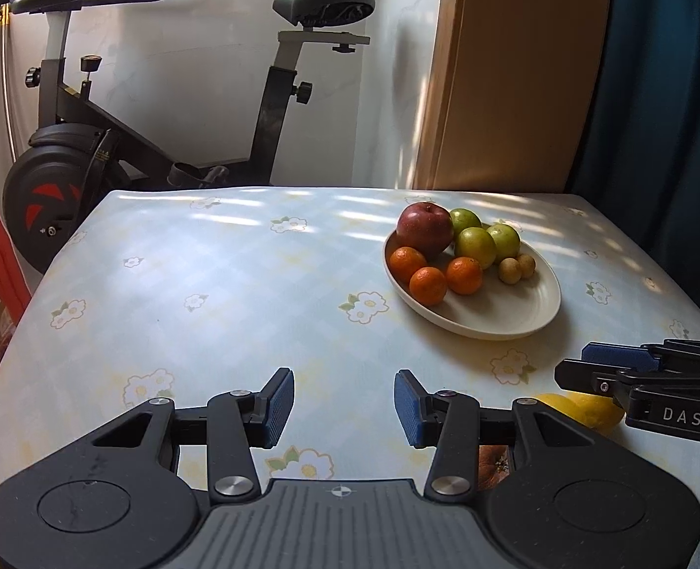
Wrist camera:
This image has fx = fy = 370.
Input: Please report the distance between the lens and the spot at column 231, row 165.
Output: 83.1 centimetres
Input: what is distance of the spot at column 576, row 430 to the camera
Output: 7.3 centimetres
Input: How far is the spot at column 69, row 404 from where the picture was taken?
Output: 22.4 centimetres
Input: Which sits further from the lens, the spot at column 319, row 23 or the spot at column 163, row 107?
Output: the spot at column 163, row 107
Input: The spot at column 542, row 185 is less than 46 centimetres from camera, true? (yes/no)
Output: no
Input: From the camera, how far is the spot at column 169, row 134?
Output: 98.6 centimetres
